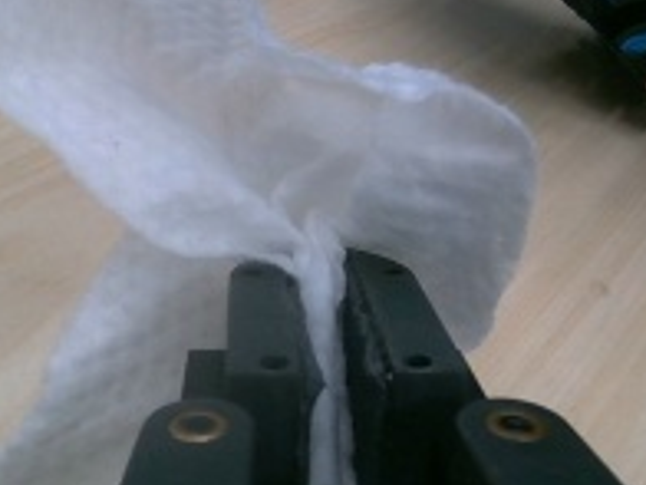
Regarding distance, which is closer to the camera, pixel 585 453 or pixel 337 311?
pixel 585 453

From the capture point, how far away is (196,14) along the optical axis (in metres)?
0.128

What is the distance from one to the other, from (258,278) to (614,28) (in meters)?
0.210

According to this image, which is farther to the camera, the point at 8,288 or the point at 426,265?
the point at 8,288

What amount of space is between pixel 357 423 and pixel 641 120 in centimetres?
23.0

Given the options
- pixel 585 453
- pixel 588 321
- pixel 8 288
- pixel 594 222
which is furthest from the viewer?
pixel 594 222

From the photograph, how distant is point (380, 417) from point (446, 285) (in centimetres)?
5.1

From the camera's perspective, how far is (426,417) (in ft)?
0.251

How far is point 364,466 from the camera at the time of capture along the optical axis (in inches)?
3.28

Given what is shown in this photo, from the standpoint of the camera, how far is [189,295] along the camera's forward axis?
0.398ft

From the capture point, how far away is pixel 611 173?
0.820 feet

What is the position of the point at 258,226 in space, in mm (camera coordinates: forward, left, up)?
(105, 10, 2)

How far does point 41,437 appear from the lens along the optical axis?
0.115 m

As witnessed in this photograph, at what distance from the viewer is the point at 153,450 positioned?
0.066 meters

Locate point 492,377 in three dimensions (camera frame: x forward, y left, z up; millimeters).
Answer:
(181, -41, -34)

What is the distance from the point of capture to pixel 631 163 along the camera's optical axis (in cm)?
25.8

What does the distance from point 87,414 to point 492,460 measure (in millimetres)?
77

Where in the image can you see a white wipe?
(209, 120)
